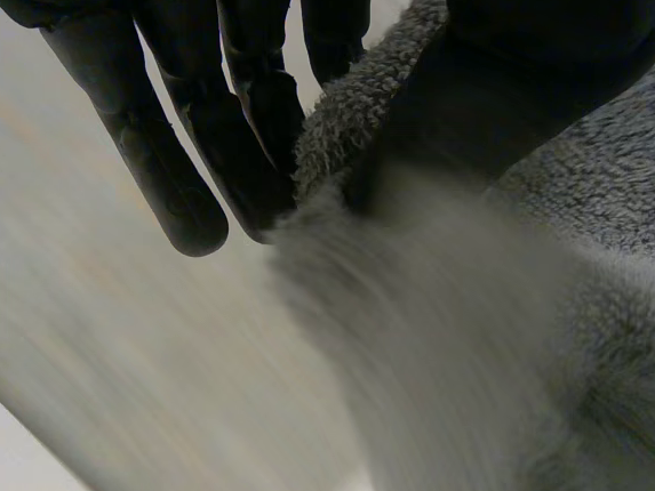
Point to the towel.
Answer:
(466,348)

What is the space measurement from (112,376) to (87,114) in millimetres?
301

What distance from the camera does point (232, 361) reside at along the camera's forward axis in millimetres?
537

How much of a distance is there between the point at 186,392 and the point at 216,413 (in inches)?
1.77

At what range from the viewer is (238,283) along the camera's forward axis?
533 millimetres

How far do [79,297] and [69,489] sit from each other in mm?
211

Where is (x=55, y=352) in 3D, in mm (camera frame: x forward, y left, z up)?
(503, 312, -123)

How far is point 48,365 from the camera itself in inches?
19.78

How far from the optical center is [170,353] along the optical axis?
52.4 centimetres

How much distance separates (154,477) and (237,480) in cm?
9.8

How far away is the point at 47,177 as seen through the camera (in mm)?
492

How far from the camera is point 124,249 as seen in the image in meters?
0.509

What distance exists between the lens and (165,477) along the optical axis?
0.531 metres

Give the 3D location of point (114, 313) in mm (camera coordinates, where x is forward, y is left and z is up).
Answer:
(511, 246, -79)

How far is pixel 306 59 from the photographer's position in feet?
1.752
